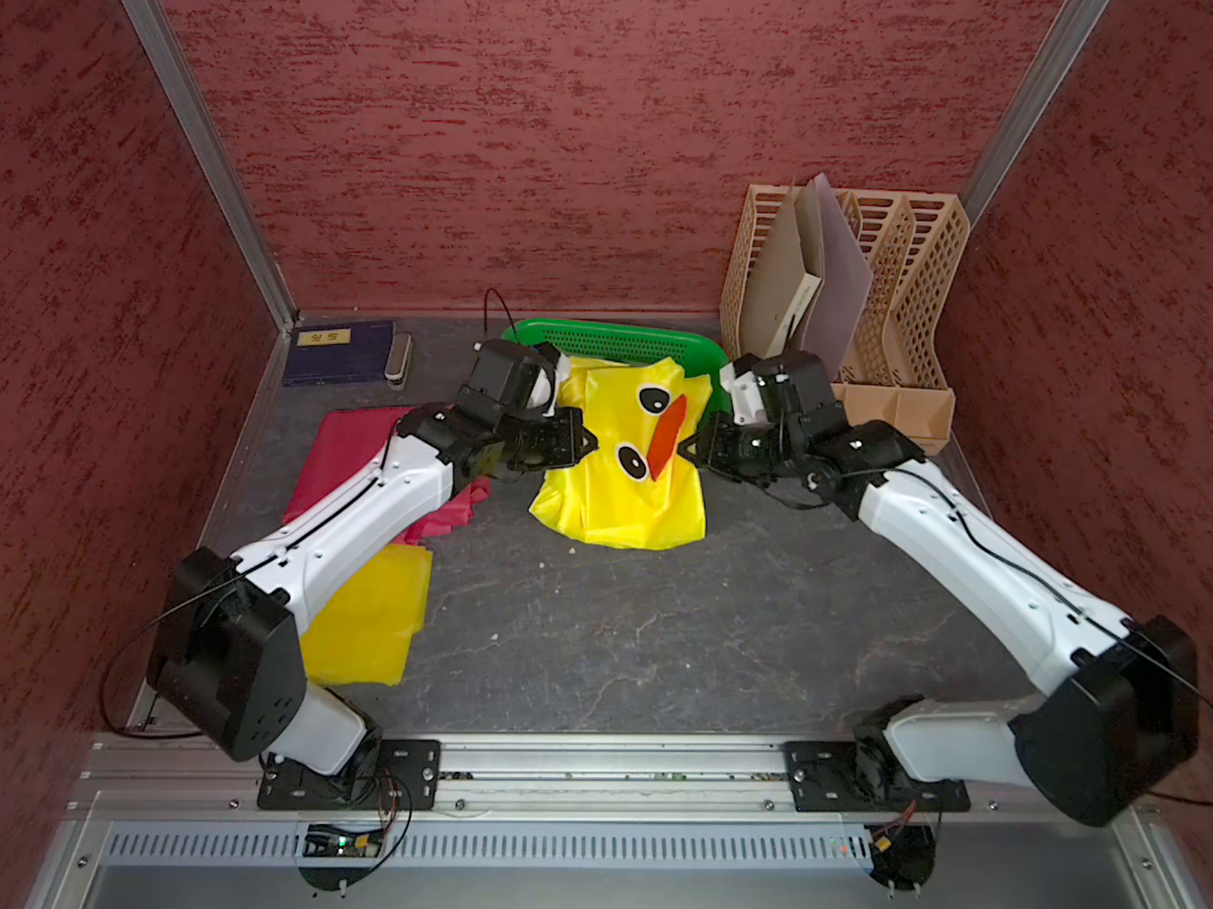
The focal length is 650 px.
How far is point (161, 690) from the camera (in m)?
0.452
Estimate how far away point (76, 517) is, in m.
0.737
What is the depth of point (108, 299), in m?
0.787
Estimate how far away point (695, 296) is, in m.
1.227
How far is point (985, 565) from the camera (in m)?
0.474
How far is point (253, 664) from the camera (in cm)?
41.4
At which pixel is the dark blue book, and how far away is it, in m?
(353, 353), 1.151 m
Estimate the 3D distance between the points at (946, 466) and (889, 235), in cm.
38.8
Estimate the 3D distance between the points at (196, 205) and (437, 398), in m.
0.466
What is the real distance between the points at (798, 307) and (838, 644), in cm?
45.3
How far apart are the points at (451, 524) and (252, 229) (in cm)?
60.8
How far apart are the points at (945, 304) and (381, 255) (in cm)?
95.6
